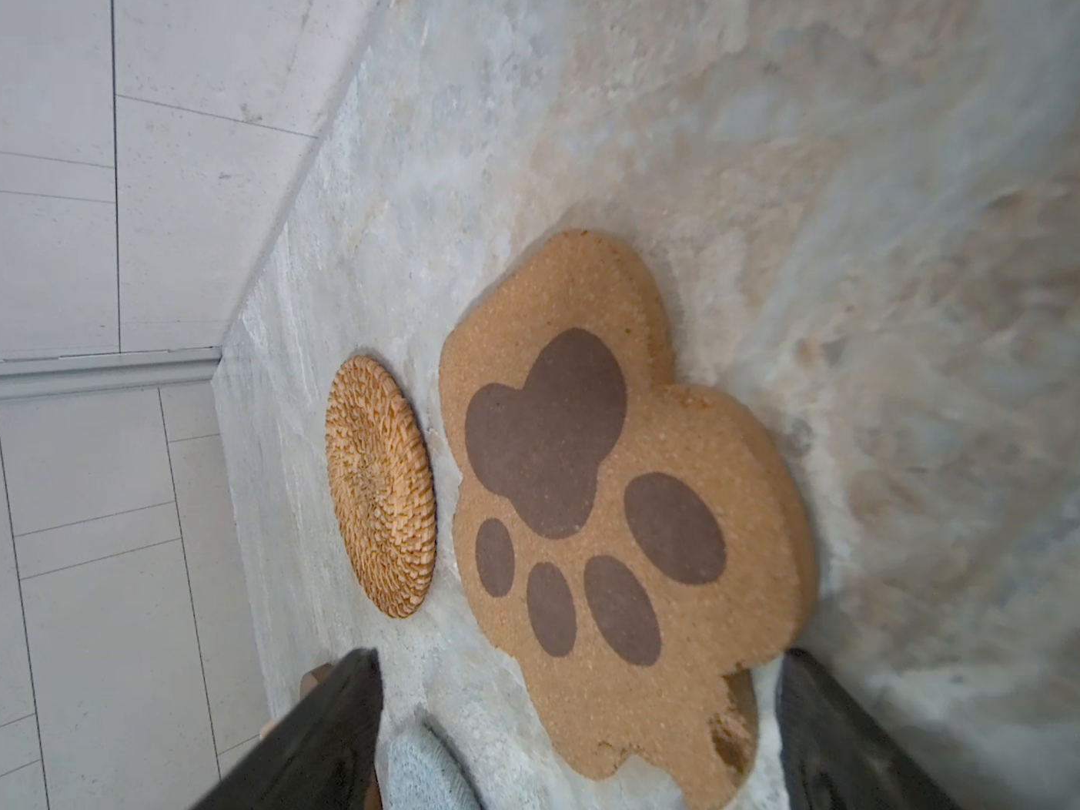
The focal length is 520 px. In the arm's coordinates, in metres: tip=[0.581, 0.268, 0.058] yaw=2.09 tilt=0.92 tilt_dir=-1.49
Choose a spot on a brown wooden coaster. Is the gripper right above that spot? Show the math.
Brown wooden coaster: at (631, 527)
Going straight down, the gripper lands at: (650, 629)
Offset right in the image ≈ -0.006 m
Offset up in the image ≈ 0.020 m
Image right, in the arm's axes = (cos(yaw), sin(yaw)) = (cos(2.09), sin(2.09)) = (-0.496, 0.868)
Image up, in the arm's axes = (-sin(yaw), cos(yaw)) = (-0.868, -0.496)
Move = offset right * image right + offset up * image up = -0.006 * (-0.496, 0.868) + 0.020 * (-0.868, -0.496) = (-0.014, -0.015) m
Goal = tip + move = (0.581, 0.268) + (-0.014, -0.015) = (0.567, 0.253) m
Length of the move = sqrt((-0.014)^2 + (-0.015)^2) = 0.021 m
Lined up (within 0.02 m)? 0.021 >= 0.02, so no
